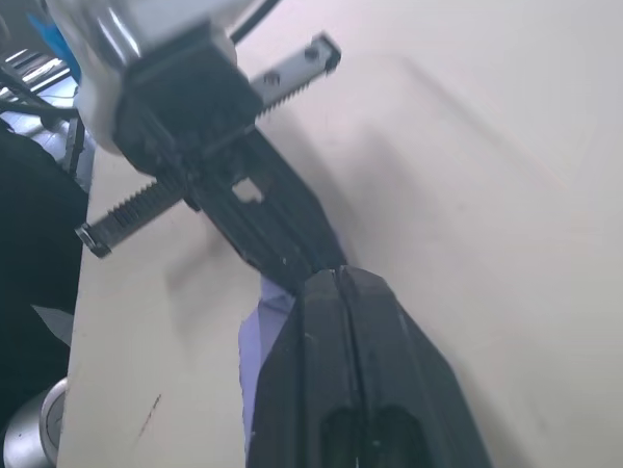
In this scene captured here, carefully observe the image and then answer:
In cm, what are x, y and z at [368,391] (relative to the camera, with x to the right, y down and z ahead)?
(0.9, 2.4, 6.1)

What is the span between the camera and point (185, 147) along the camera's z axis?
0.127 meters

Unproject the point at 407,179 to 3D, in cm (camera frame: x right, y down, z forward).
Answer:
(4.3, -2.5, 18.5)

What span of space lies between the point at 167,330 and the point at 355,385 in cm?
13.9

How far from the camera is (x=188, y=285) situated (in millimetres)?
191

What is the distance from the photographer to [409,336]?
2.67 inches

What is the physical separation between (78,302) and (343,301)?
0.598 feet

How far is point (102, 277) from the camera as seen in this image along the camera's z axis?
0.210 metres

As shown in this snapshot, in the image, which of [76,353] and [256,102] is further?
[76,353]

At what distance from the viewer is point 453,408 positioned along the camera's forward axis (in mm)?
61

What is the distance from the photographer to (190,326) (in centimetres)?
17.7

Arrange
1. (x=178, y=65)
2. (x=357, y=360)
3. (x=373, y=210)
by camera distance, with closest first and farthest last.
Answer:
(x=357, y=360), (x=178, y=65), (x=373, y=210)

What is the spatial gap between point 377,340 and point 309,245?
0.070m

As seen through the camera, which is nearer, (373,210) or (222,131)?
(222,131)

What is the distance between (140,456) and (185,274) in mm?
78

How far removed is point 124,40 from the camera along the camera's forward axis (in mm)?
107

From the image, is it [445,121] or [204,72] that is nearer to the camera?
[204,72]

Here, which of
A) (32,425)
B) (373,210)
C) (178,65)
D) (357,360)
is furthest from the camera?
(32,425)

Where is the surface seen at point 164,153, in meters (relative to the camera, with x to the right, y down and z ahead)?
(-0.048, -0.026, 0.133)

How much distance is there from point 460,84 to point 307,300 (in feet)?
0.572

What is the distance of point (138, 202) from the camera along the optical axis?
0.489 feet

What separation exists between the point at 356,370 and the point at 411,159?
0.144 meters

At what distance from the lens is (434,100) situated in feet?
0.678
